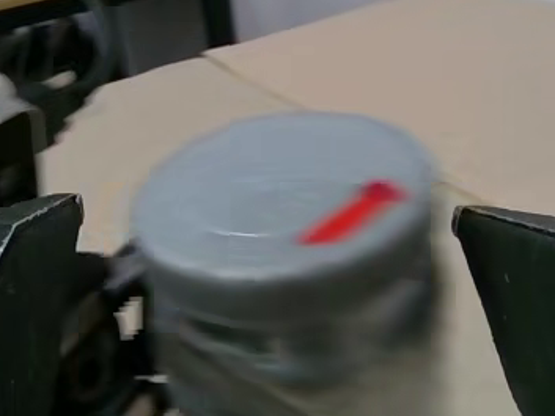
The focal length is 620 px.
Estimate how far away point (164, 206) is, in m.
0.101
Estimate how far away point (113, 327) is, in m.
0.171
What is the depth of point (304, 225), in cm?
9.1
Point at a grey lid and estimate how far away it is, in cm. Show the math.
Location: (224, 215)
Endpoints: (132, 219), (428, 219)
Apparent size = 428 - 132 = 296 px
Real size: about 4.6 cm
Distance = focal length * real size / apparent size = 620 * 4.6 / 296 = 9.6 cm
